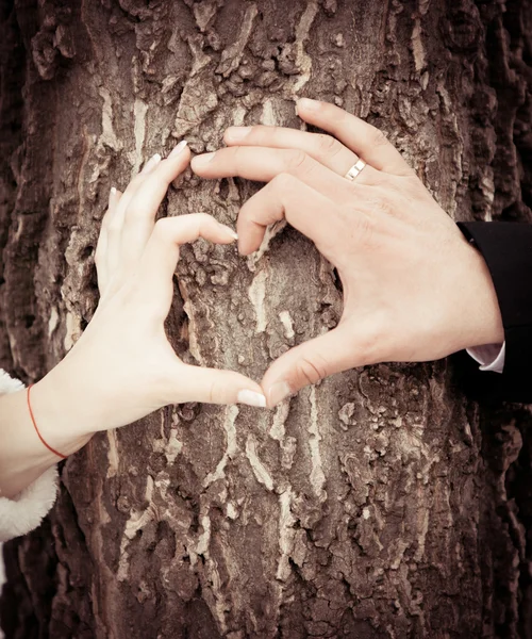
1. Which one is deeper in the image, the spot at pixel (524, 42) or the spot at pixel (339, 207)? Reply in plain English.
Checking the spot at pixel (339, 207) against the spot at pixel (524, 42), the farther from the camera turns out to be the spot at pixel (524, 42).
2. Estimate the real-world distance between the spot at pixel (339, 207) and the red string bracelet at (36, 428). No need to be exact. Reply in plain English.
As the crow flies, the spot at pixel (339, 207) to the red string bracelet at (36, 428) is 8 inches.
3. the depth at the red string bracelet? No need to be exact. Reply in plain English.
The camera sees the red string bracelet at a depth of 20 inches.
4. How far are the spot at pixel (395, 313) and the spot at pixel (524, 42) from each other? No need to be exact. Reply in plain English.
In the real scene, the spot at pixel (395, 313) and the spot at pixel (524, 42) are separated by 9 inches, point to point.
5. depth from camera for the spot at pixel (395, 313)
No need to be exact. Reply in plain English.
The spot at pixel (395, 313) is at a depth of 19 inches.
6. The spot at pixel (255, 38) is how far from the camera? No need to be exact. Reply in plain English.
The range from the camera to the spot at pixel (255, 38) is 20 inches.
